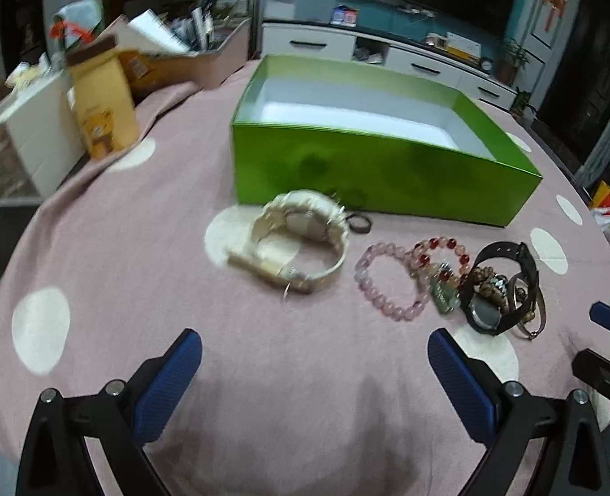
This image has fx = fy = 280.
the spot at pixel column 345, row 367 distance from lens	6in.
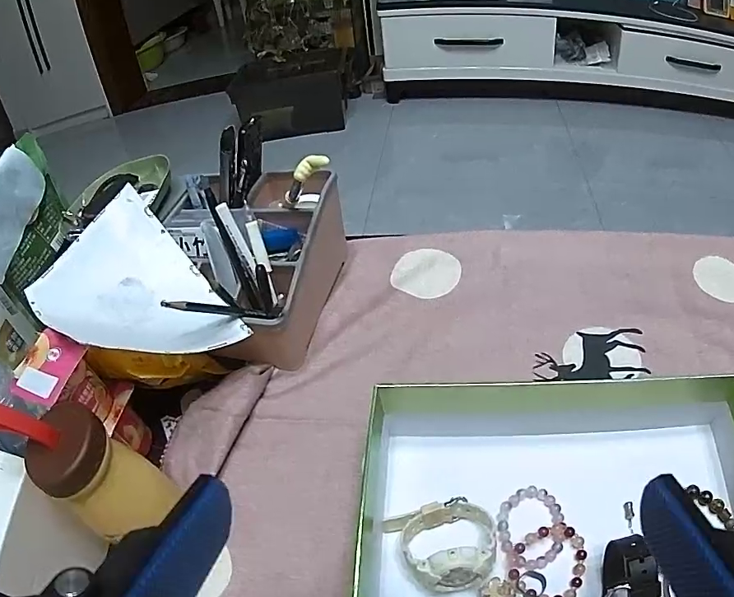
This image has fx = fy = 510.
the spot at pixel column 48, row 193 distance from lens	19in.
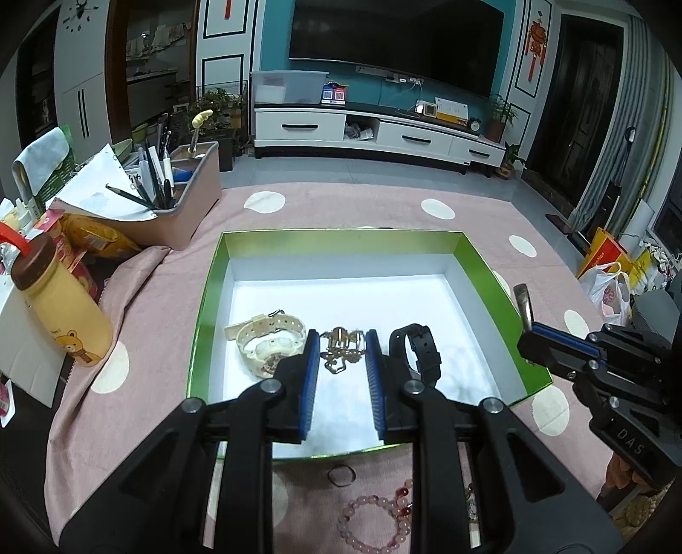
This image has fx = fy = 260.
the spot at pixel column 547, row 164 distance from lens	80in.
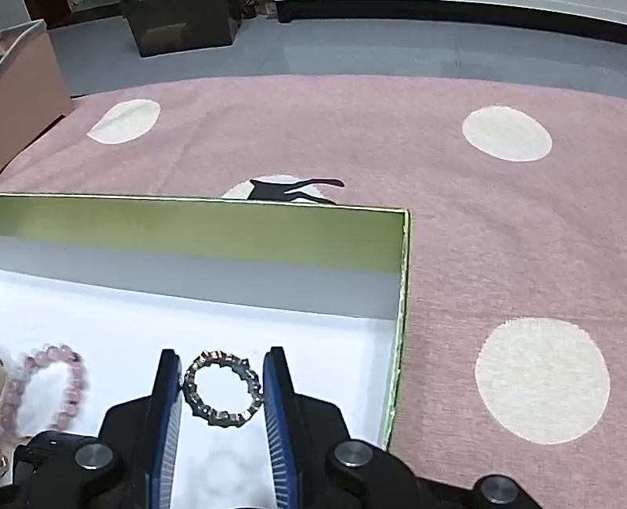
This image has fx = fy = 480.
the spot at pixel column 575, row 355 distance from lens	8in.
